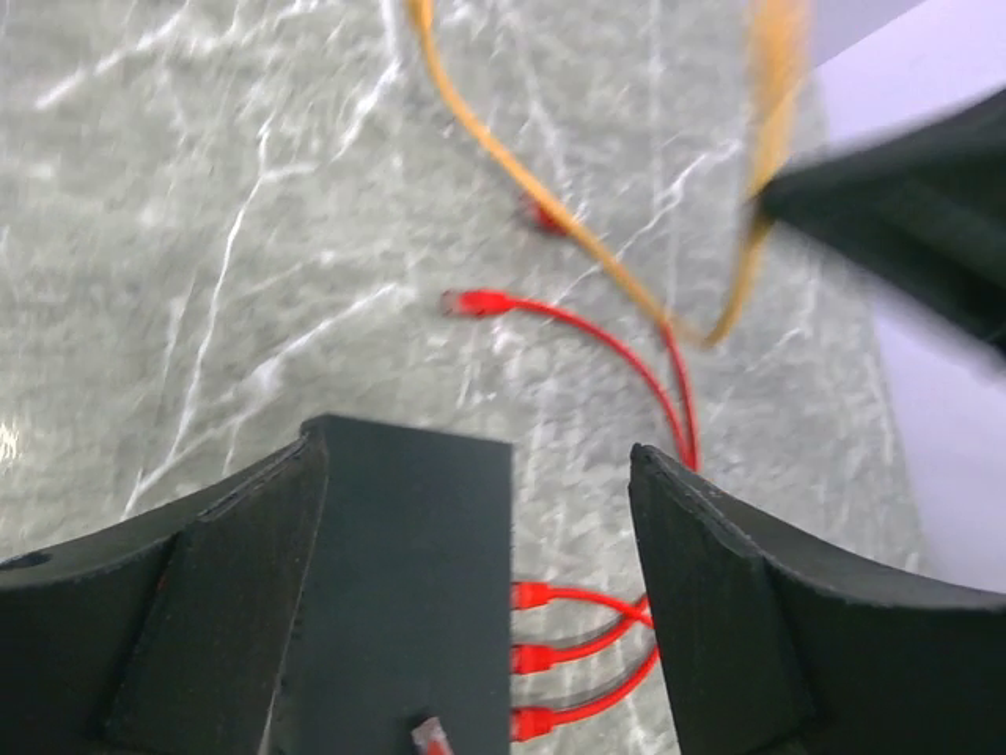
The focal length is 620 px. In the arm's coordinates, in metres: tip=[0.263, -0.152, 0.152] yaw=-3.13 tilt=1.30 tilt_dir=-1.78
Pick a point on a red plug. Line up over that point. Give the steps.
Red plug: pixel (528, 722)
Spot straight below the gripper: (272, 510)
Offset right in the image ≈ 0.128 m
Offset up in the image ≈ -0.087 m
Image right, in the arm's axes = (cos(yaw), sin(yaw)) = (cos(-3.13), sin(-3.13)) = (-1.000, -0.012)
Image up, in the arm's axes = (-sin(yaw), cos(yaw)) = (0.012, -1.000)
Move = offset right × image right + offset up × image up = 0.128 × (-1.000, -0.012) + (-0.087) × (0.012, -1.000) = (-0.129, 0.085) m
Goal = tip + move = (0.263, -0.152) + (-0.129, 0.085) = (0.134, -0.067) m
Distance to move = √((-0.129)² + 0.085²) = 0.154 m
Lined up before the move (within 0.02 m)? 0.154 ≥ 0.02, so no
